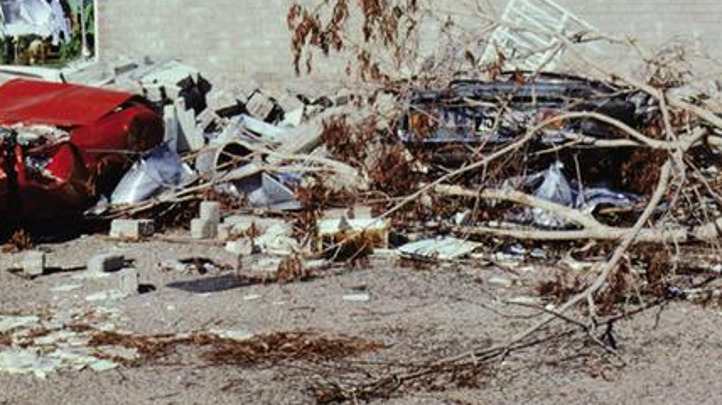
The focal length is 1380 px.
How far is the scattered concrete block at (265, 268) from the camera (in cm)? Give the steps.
Endpoints: (247, 267), (278, 267)
Physical size ~ 21.8 cm
Size in pixels = 278 - 247 = 31 px
Depth = focal length * physical size / size in pixels = 1380 * 21.8 / 31 = 970.5 cm
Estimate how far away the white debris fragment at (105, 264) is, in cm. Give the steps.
Endpoints: (86, 265), (128, 260)
Physical size ~ 29.4 cm
Size in pixels = sqrt((128 - 86)**2 + (265 - 260)**2) = 42 px
Depth = focal length * physical size / size in pixels = 1380 * 29.4 / 42 = 966.0 cm
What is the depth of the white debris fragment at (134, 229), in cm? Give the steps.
Endpoints: (109, 228), (154, 230)
Physical size ~ 36.4 cm
Size in pixels = sqrt((154 - 109)**2 + (230 - 228)**2) = 45 px
Depth = focal length * physical size / size in pixels = 1380 * 36.4 / 45 = 1116.3 cm
